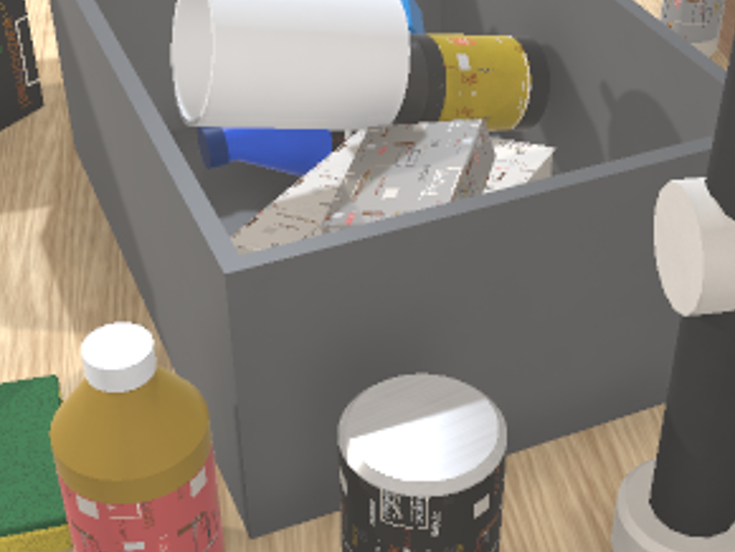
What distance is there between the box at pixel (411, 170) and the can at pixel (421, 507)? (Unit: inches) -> 8
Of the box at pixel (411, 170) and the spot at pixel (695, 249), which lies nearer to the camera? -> spot at pixel (695, 249)
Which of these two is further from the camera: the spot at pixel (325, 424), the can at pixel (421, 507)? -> spot at pixel (325, 424)
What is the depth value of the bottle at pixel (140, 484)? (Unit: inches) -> 22
